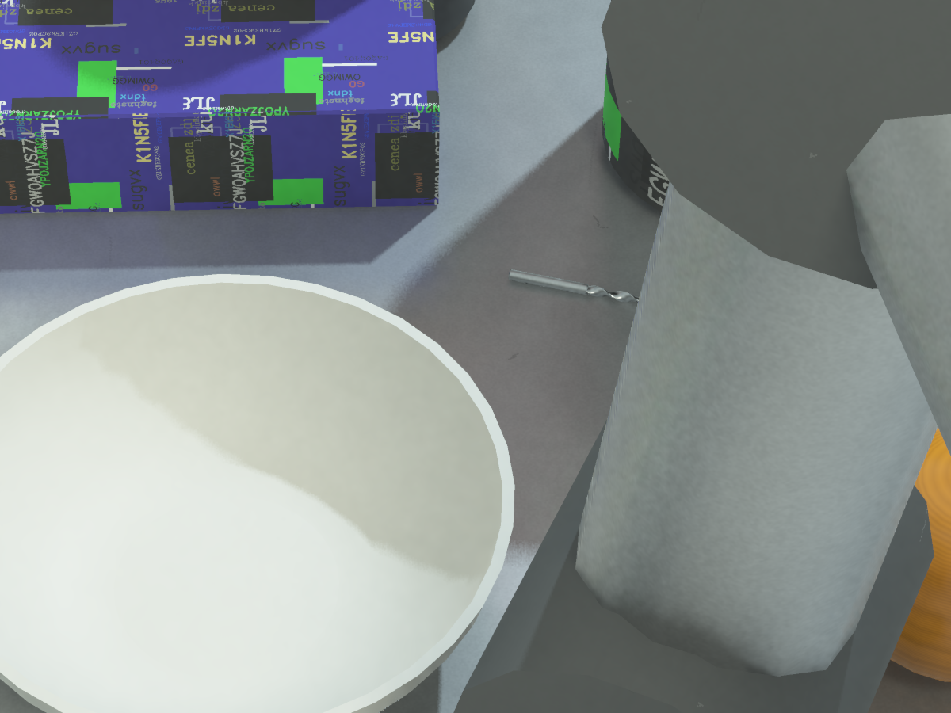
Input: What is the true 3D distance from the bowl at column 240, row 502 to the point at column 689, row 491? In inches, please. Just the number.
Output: 9.6
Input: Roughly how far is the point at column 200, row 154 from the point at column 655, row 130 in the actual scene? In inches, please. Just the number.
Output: 14.9
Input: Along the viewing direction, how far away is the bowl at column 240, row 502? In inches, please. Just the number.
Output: 31.5
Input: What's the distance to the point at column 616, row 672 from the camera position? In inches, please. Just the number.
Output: 24.0
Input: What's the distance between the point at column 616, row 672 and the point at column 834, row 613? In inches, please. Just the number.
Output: 1.8
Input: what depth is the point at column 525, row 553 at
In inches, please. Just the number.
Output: 31.3
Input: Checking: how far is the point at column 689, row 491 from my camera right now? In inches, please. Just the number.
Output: 22.7
